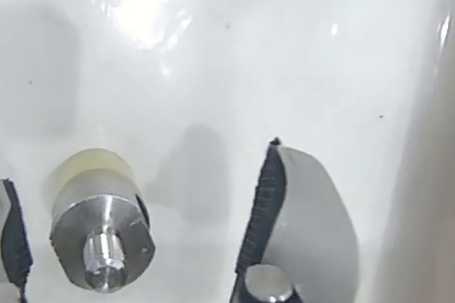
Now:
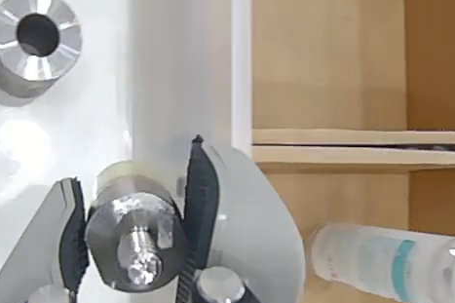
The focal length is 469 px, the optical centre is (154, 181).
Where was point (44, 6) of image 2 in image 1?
out of view
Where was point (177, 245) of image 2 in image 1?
moved
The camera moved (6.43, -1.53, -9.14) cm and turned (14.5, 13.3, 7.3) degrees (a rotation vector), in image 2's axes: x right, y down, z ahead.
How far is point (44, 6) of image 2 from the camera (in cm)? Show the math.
In image 1: out of view, so can't triangulate
Depth ≈ 19.6 cm
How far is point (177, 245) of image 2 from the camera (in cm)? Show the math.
In image 1: it moved, so can't triangulate
Depth ≈ 11.3 cm
